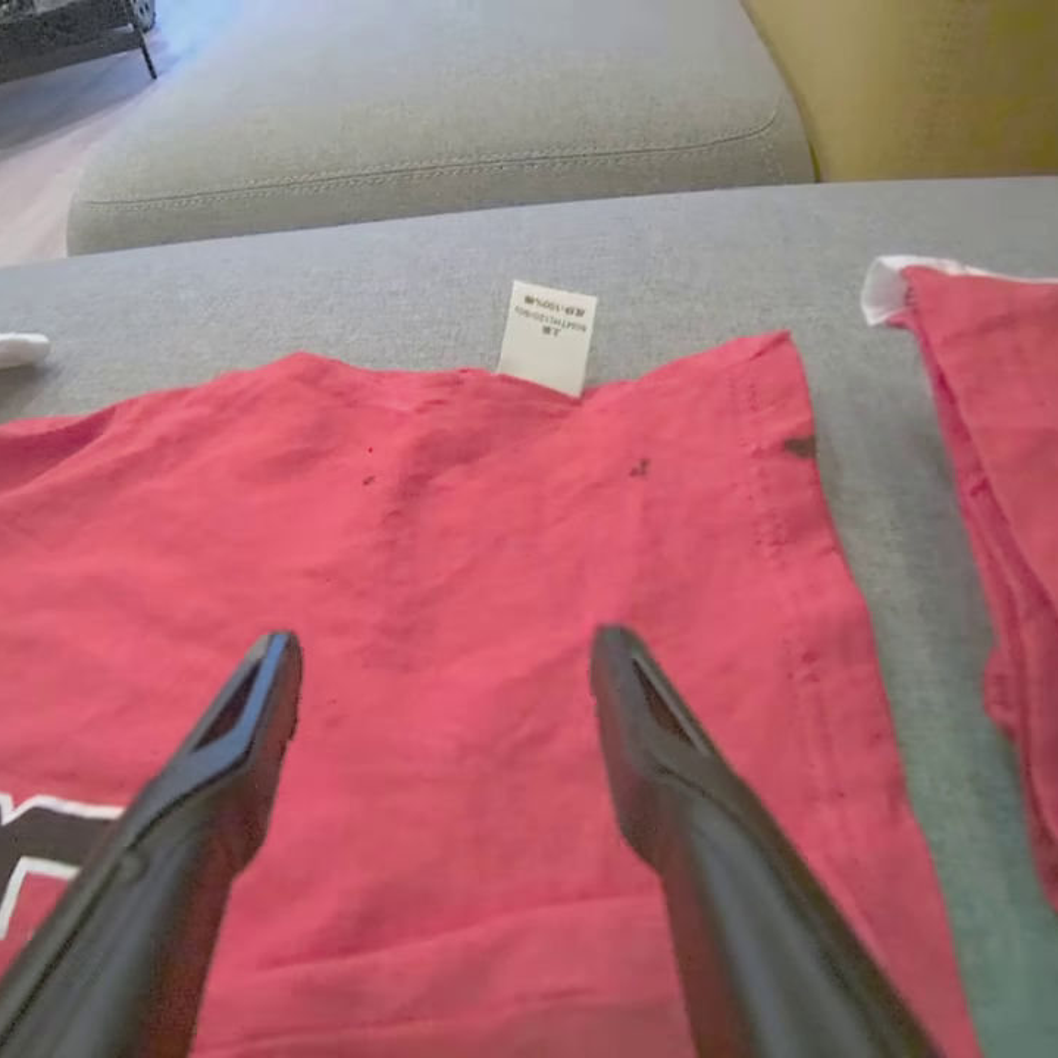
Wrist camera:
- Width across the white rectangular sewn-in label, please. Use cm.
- About 2.4 centimeters.
